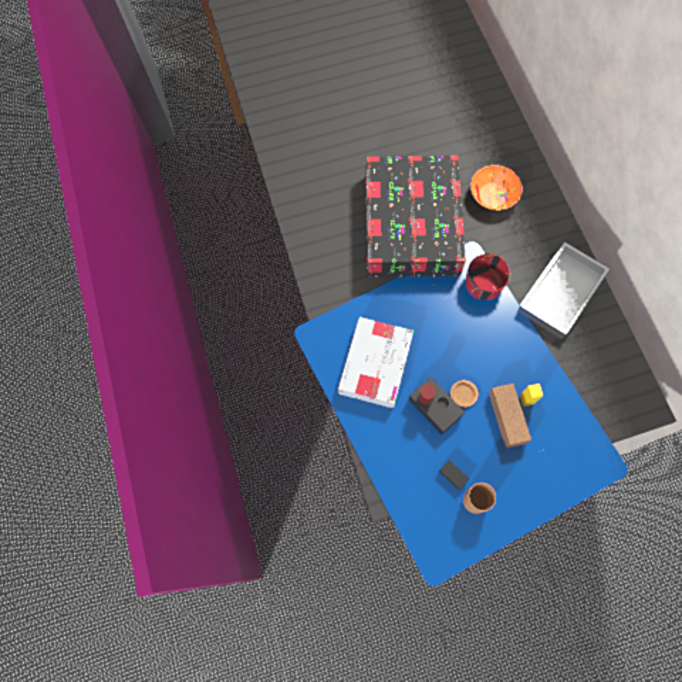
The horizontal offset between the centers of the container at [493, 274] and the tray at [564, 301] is 15.8 cm.
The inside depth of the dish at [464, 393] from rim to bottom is 0.6 cm.
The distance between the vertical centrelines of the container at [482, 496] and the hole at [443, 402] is 18.5 cm.
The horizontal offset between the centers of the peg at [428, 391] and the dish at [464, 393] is 7.8 cm.
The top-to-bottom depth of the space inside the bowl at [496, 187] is 2.9 cm.
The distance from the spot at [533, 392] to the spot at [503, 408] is 6.3 cm.
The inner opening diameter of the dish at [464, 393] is 4.5 cm.
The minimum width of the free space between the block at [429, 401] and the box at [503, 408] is 6.3 cm.
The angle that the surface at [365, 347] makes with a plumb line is 90°.
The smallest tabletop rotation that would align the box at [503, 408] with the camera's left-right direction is 78°.
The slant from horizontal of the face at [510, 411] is 0°.
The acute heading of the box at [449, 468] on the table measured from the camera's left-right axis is 44°.
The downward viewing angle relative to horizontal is 70°.
